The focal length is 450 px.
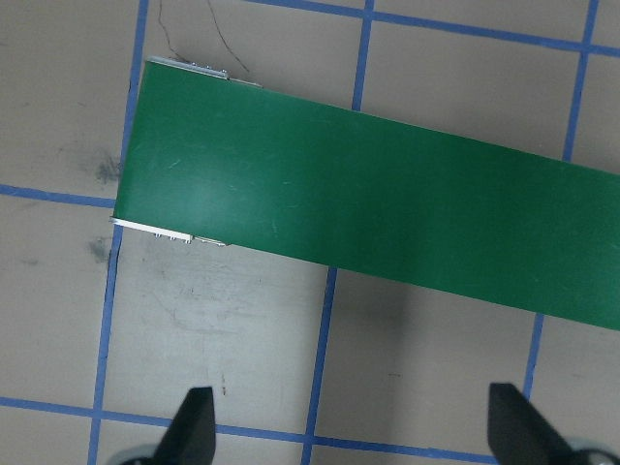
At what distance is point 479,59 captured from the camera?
494mm

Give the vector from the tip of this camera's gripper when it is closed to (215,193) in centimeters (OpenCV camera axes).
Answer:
(-10.5, -9.5, 26.5)

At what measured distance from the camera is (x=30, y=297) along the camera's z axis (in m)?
0.50

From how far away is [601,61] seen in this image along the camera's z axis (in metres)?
0.50

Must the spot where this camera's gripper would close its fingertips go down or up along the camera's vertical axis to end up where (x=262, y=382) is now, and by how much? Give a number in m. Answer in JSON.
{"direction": "down", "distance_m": 0.112}

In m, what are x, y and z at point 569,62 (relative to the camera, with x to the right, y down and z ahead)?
(0.284, -0.188, 0.497)

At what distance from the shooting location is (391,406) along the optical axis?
0.51 meters

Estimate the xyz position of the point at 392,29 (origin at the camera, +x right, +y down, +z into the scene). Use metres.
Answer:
(0.086, -0.222, 0.491)

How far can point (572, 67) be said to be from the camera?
0.50 meters

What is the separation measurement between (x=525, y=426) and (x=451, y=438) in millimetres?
450

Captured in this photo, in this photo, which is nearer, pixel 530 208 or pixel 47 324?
pixel 530 208

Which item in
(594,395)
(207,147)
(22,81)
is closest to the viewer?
(207,147)

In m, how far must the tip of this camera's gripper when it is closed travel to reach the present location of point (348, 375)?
0.36

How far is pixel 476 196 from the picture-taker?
0.43m

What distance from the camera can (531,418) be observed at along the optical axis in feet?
0.40

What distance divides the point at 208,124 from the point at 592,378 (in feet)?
1.67

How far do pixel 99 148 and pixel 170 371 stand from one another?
0.853ft

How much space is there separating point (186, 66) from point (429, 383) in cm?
42.3

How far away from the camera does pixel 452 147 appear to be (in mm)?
433

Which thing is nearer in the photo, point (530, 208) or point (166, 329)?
point (530, 208)

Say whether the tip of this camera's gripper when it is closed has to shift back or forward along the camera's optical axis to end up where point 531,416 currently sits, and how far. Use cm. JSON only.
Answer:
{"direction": "back", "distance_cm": 3.9}

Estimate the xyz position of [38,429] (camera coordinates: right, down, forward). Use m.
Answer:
(-0.313, 0.225, 0.505)

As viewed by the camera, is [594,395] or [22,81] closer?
[22,81]

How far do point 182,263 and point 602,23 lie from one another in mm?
537

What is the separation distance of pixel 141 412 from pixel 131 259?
175 mm

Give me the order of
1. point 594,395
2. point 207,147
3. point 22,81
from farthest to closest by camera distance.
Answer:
point 594,395, point 22,81, point 207,147

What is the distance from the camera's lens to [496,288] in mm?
435
